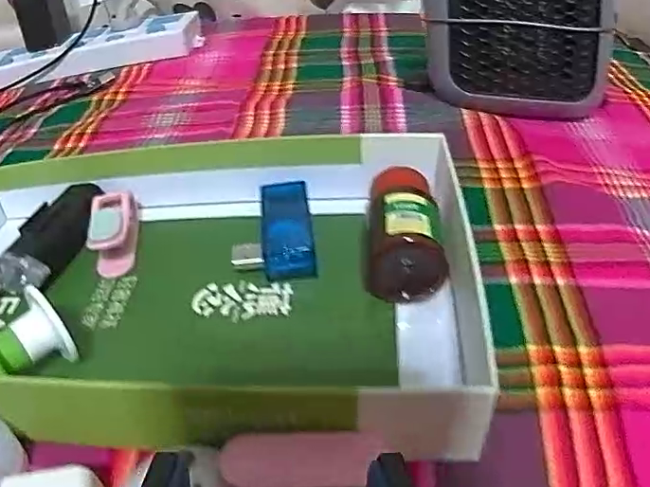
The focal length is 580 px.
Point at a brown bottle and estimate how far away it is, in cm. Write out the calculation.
Pixel: (406, 258)
Opposite edges: (367, 234), (439, 234)
Size in the image = 439 − 367 = 72 px
True size ≈ 2.6 cm
Depth = focal length × true size ÷ size in the image = 580 × 2.6 ÷ 72 = 20.9 cm
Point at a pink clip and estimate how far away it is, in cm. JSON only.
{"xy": [116, 215], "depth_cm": 24.8}
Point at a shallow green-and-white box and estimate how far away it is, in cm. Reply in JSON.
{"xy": [437, 412], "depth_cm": 15.3}
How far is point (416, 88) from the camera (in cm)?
36.1
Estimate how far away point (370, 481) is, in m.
0.116
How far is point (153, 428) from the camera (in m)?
0.174
